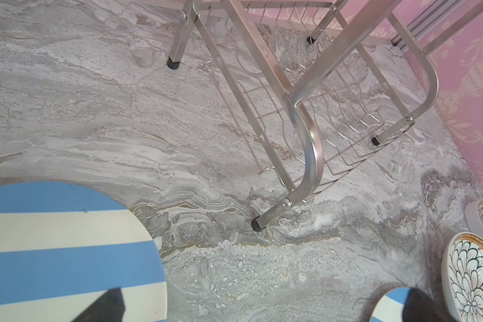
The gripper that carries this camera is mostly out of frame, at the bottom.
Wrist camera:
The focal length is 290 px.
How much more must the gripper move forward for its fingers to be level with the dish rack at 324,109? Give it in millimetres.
Around 422 mm to go.

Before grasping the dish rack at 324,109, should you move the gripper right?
yes

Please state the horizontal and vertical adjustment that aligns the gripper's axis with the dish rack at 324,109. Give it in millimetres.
The gripper should go 116 mm to the right and 99 mm down.

